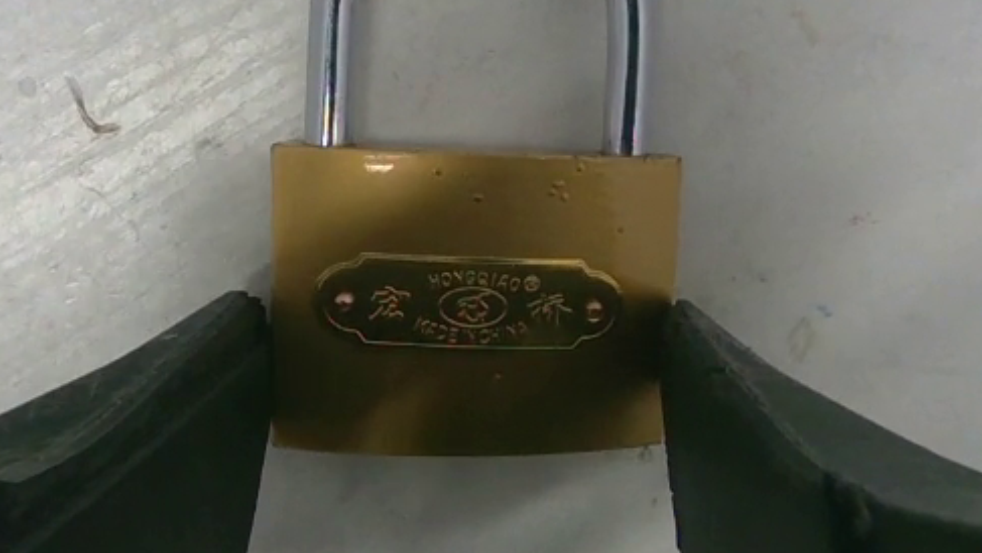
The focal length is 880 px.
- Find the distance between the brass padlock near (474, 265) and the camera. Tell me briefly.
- The range from the camera to the brass padlock near (474, 265) is 137 mm.
